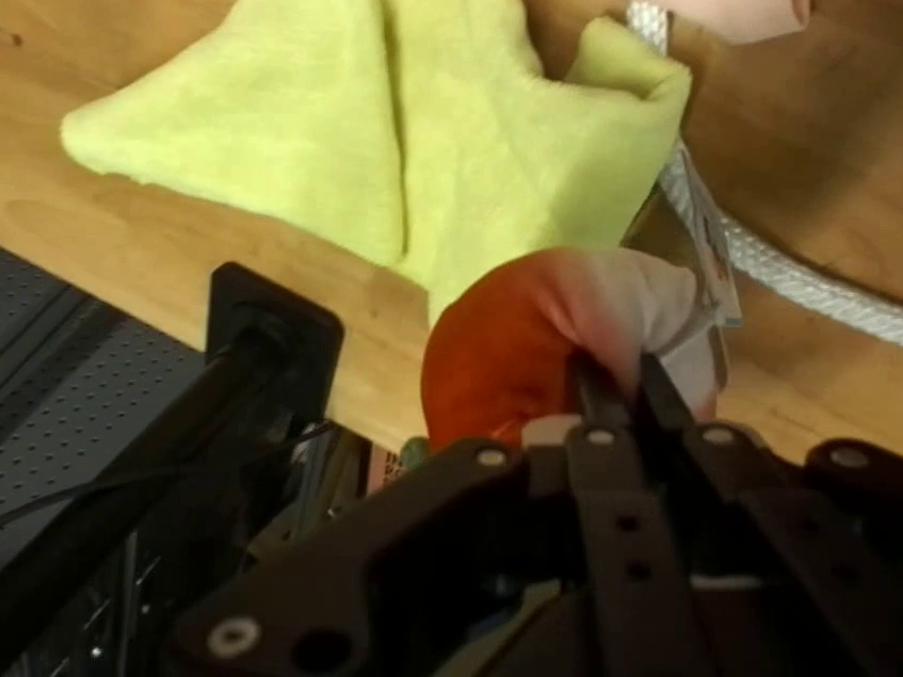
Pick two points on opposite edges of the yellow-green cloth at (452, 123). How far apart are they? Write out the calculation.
Physical size ≈ 17.1 cm
Edges: (220, 24), (641, 204)
Size in pixels = √((641 − 220)² + (204 − 24)²) = 458 px
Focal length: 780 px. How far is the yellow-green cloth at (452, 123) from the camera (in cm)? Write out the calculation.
Distance = focal length × physical size ÷ size in pixels = 780 × 17.1 ÷ 458 = 29.1 cm
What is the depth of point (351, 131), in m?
0.310
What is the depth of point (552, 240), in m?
0.281
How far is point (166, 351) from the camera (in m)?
1.164
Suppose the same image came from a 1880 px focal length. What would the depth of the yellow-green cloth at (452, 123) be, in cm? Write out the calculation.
Distance = focal length × physical size ÷ size in pixels = 1880 × 17.1 ÷ 458 = 70.2 cm
